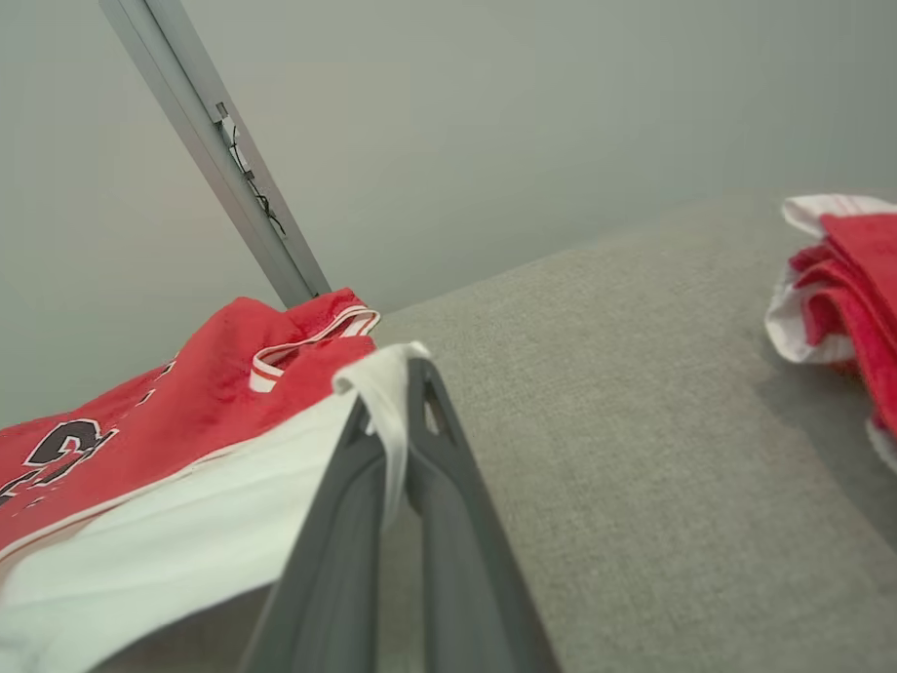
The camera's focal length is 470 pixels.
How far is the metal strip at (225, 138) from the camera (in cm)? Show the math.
Actual span ≈ 6.8 cm
Edge pixels: (193, 158), (246, 126)
Apparent span = √((246 - 193)² + (158 - 126)²) = 62 px
Depth = focal length · actual span / apparent span = 470 · 6.8 / 62 = 51.5 cm
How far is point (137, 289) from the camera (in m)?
0.58
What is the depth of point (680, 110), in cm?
50.5
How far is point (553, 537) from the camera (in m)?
0.15
